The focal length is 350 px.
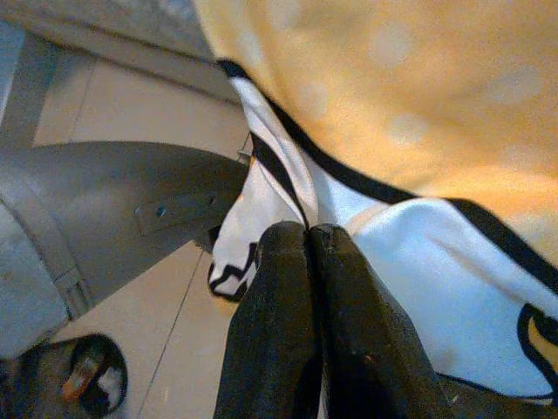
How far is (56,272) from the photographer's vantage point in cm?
16.7

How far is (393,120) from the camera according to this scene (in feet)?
0.33

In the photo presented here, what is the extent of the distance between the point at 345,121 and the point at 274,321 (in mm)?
69

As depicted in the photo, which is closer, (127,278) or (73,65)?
(127,278)

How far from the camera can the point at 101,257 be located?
0.19 meters

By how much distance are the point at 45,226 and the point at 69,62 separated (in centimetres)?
115.4

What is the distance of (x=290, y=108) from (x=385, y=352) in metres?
0.08

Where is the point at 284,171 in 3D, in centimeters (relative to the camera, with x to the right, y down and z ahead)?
(0.2, -1.0, 10.2)

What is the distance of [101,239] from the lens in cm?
18.6

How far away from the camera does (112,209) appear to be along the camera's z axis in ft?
0.62

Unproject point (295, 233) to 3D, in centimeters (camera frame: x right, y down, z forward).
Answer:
(0.4, 0.6, 8.7)

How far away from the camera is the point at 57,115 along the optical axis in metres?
1.09

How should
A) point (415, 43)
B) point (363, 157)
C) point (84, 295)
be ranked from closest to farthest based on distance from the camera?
point (415, 43), point (363, 157), point (84, 295)

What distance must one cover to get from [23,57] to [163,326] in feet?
2.79

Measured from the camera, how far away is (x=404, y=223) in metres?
0.10

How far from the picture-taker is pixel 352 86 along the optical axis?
10.3 centimetres

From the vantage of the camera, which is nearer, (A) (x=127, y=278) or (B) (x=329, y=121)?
(B) (x=329, y=121)

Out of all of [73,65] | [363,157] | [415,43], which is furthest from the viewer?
[73,65]

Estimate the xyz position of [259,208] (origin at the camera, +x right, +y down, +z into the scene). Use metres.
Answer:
(-0.007, 0.000, 0.129)

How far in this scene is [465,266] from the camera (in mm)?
101

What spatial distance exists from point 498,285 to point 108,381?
1.06 metres

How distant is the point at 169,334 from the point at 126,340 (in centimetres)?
15.9

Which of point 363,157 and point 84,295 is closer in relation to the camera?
point 363,157
